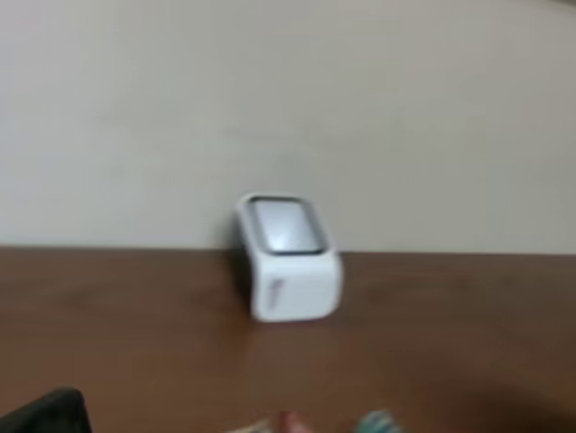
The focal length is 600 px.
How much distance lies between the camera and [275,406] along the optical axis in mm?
485

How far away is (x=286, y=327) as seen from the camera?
1.932 feet

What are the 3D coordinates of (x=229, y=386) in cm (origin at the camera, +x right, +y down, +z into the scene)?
(-4.6, 13.8, 49.8)

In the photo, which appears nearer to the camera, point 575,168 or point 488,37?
point 488,37

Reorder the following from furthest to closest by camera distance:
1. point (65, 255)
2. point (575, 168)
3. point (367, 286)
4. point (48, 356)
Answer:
point (575, 168)
point (367, 286)
point (65, 255)
point (48, 356)

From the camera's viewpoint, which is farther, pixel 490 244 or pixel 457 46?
pixel 490 244

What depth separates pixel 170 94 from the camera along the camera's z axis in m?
0.622

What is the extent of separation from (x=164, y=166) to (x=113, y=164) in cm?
5.0

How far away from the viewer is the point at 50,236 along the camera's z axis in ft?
2.129

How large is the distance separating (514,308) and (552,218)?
0.735ft

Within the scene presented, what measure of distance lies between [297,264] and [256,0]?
266mm

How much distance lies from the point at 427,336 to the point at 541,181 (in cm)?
34.9

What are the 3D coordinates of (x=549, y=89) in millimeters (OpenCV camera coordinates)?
(351, -171, 760)

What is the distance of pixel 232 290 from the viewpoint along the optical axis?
63.3 cm

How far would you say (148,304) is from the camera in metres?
0.584

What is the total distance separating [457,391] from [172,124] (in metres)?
0.387

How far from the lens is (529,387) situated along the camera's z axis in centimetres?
56.0

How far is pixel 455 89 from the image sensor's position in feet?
2.350

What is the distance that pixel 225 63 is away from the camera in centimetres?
62.5

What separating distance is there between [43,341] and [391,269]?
1.312ft

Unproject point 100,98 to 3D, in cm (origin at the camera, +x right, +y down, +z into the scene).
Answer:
(-17.7, -11.4, 60.5)

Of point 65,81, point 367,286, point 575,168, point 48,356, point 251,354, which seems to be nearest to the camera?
point 48,356

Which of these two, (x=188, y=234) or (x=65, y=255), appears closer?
(x=65, y=255)
